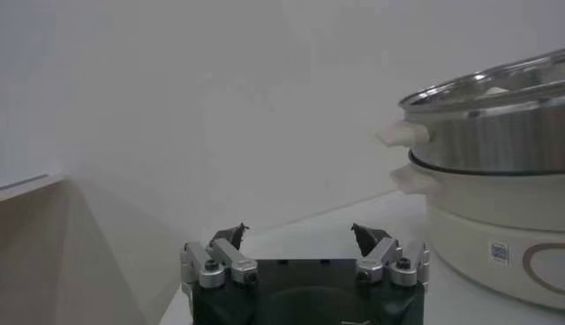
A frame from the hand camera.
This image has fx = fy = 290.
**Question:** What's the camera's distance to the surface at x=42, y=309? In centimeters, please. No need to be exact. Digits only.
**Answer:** 75

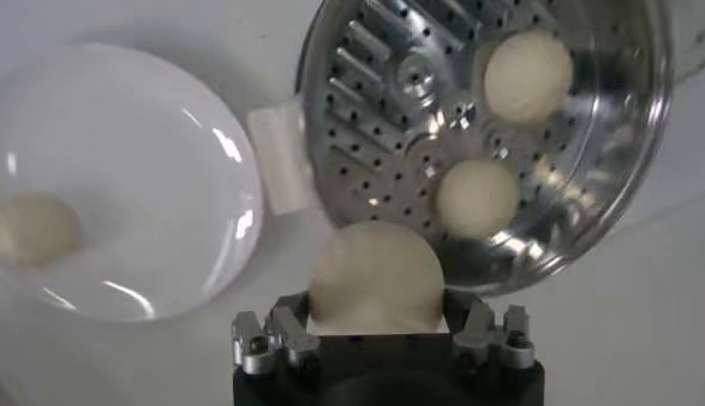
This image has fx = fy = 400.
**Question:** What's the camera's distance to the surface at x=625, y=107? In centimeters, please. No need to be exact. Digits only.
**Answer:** 35

